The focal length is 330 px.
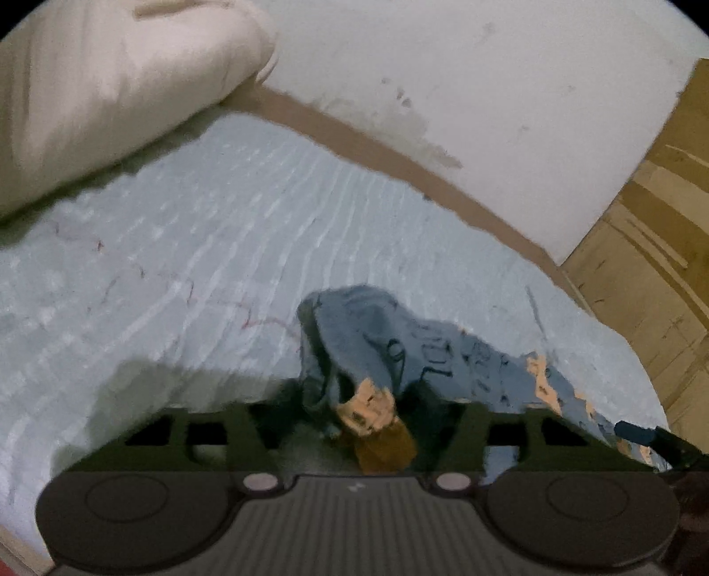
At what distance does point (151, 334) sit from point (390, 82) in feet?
4.47

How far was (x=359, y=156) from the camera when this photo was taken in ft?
2.78

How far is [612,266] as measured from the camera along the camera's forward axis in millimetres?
1126

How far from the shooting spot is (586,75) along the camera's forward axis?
91.0 cm

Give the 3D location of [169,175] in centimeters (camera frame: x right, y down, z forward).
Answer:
(-17.9, -12.5, 25.7)

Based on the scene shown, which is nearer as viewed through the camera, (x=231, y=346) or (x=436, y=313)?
(x=231, y=346)

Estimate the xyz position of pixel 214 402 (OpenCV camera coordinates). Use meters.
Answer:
(-0.066, 0.044, 0.137)

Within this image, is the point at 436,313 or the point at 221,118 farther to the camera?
the point at 221,118

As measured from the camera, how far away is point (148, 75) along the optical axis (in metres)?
0.17

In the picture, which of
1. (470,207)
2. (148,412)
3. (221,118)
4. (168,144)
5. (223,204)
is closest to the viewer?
(148,412)

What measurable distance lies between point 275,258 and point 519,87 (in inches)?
55.13

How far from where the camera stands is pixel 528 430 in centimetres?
7.6

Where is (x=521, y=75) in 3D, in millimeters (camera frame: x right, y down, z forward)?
(689, -974, 994)

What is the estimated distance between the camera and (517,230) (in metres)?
1.42

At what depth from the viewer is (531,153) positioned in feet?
3.93

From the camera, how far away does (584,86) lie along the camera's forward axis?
946 millimetres

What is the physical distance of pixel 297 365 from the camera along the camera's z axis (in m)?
0.18

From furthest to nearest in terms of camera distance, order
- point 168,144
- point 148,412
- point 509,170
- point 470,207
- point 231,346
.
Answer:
point 509,170 > point 470,207 > point 168,144 > point 231,346 > point 148,412

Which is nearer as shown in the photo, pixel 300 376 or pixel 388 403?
pixel 388 403

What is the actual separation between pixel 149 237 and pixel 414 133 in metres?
1.30

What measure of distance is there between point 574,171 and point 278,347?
5.271ft

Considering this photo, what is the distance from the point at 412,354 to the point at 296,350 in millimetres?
67

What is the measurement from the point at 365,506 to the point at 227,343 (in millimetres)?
137
